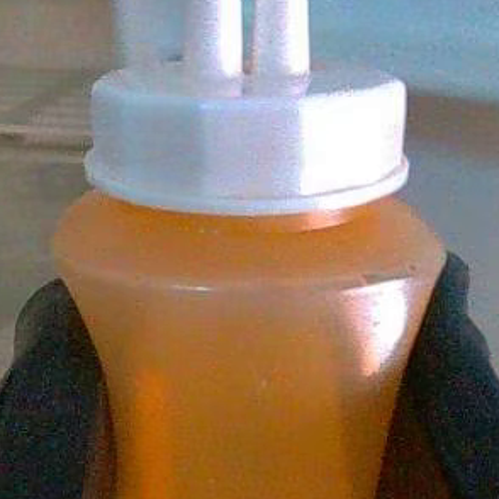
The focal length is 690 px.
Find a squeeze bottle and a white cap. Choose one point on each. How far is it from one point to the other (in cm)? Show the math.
Squeeze bottle: pixel (248, 274), depth ~ 6.3 cm
White cap: pixel (196, 134), depth ~ 6.2 cm
Offset across the image ~ 1.3 cm
Depth offset = 6.3 - 6.2 = 0.1 cm
Straight-line distance = sqrt(offset across the image**2 + depth offset**2) = sqrt(1.3**2 + 0.1**2) = 1.3 cm
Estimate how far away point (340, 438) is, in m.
0.07
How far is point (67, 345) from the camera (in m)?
0.07
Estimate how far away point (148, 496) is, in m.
0.08
